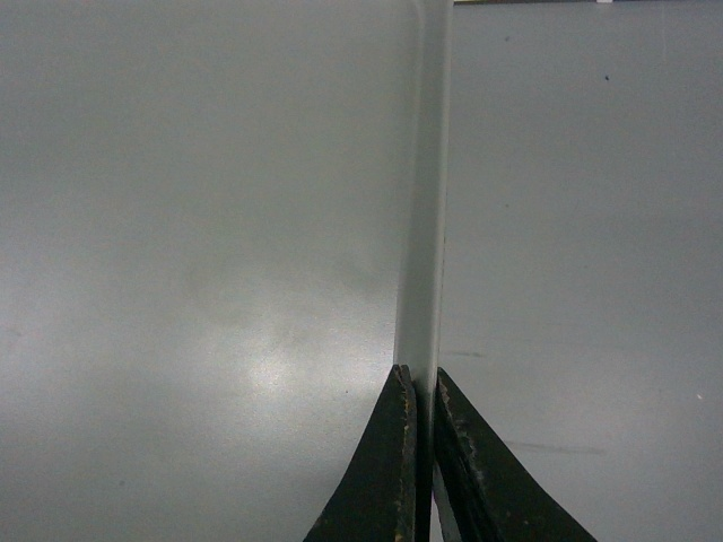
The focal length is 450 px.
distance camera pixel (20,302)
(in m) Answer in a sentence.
In camera coordinates, pixel (20,302) has a depth of 0.135 m.
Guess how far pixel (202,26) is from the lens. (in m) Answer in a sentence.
The camera sees pixel (202,26) at a depth of 0.154 m.
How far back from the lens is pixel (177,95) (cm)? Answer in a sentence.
Seen from the camera, pixel (177,95) lies at a depth of 13.9 cm.
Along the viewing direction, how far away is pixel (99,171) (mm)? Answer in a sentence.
The depth of pixel (99,171) is 133 mm.
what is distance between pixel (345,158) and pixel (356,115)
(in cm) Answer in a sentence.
Pixel (345,158) and pixel (356,115) sit about 1.4 cm from each other.
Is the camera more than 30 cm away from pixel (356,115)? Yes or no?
No.
